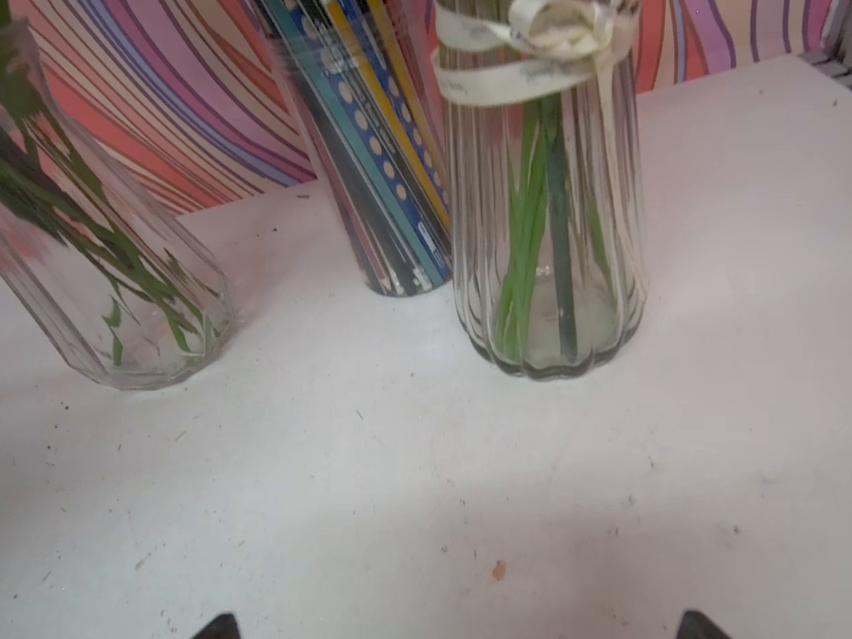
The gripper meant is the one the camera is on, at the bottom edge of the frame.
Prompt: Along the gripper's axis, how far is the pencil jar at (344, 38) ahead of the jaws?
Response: about 19.4 centimeters

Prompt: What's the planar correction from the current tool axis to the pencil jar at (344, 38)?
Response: left: 5.6 centimeters, up: 12.3 centimeters

